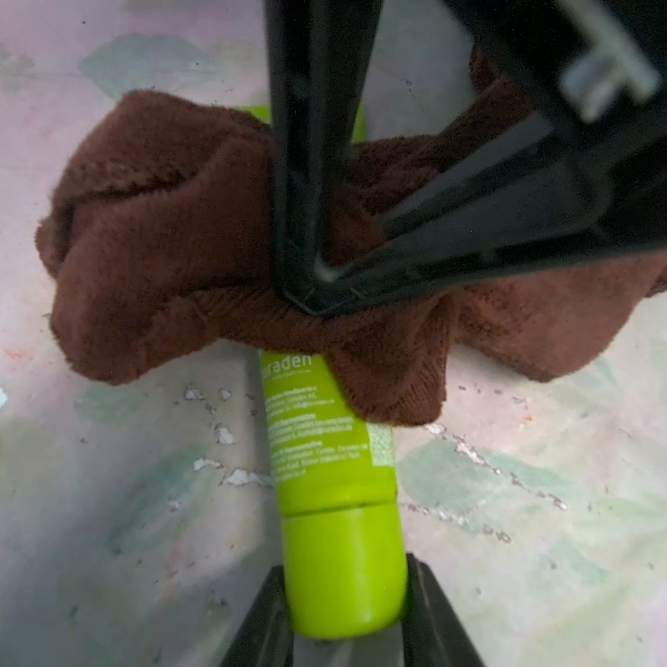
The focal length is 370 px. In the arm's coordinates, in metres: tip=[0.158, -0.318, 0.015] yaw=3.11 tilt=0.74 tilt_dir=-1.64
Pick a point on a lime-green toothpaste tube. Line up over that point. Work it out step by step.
Lime-green toothpaste tube: at (327, 439)
Spot straight below the gripper: (348, 564)
Gap right in the picture ≈ -0.005 m
Gap up in the picture ≈ 0.028 m
Picture right, in the arm's axes = (cos(yaw), sin(yaw)) = (cos(3.11), sin(3.11)) = (-1.000, 0.032)
Picture up, in the arm's axes = (-sin(yaw), cos(yaw)) = (-0.032, -1.000)
Move = gap right × picture right + gap up × picture up = -0.005 × (-1.000, 0.032) + 0.028 × (-0.032, -1.000) = (0.004, -0.028) m
New position = tip + move = (0.158, -0.318) + (0.004, -0.028) = (0.162, -0.346) m
Length of the move = √(0.004² + (-0.028)²) = 0.028 m
Lined up to begin with (within 0.02 m)? 0.028 ≥ 0.02, so no
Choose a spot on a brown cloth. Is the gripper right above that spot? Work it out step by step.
Brown cloth: at (170, 248)
Spot straight below the gripper: (348, 564)
Gap right in the picture ≈ -0.035 m
Gap up in the picture ≈ 0.061 m
Picture right, in the arm's axes = (cos(yaw), sin(yaw)) = (cos(3.11), sin(3.11)) = (-1.000, 0.032)
Picture up, in the arm's axes = (-sin(yaw), cos(yaw)) = (-0.032, -1.000)
Move = gap right × picture right + gap up × picture up = -0.035 × (-1.000, 0.032) + 0.061 × (-0.032, -1.000) = (0.033, -0.062) m
New position = tip + move = (0.158, -0.318) + (0.033, -0.062) = (0.191, -0.380) m
Length of the move = √(0.033² + (-0.062)²) = 0.070 m
Lined up (within 0.02 m)? 0.070 ≥ 0.02, so no
